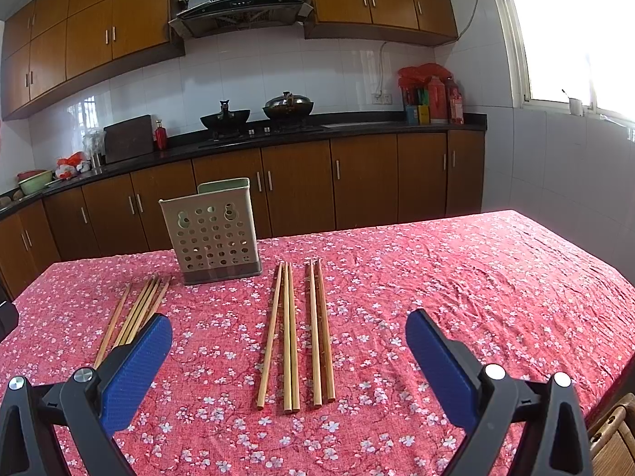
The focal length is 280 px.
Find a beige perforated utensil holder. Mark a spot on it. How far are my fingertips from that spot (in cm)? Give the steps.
Where the fingertips would meet: pixel (291, 311), depth ≈ 12.9 cm
Beige perforated utensil holder: pixel (210, 226), depth ≈ 39.4 cm
Forward = object depth - fingertip depth = 39.4 - 12.9 = 26.5 cm
Right of the fingertips ≈ -11.5 cm
Down from the fingertips ≈ -4.7 cm
Distance = √(forward² + right² + down²) = √(26.5² + (-11.5)² + (-4.7)²) = 29.3 cm
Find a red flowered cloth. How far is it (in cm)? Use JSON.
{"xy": [271, 464], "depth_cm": 16.4}
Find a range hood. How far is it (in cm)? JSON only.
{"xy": [240, 3], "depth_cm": 120.5}
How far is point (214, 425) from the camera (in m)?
0.200
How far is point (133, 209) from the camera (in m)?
1.460
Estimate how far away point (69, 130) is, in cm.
169.3
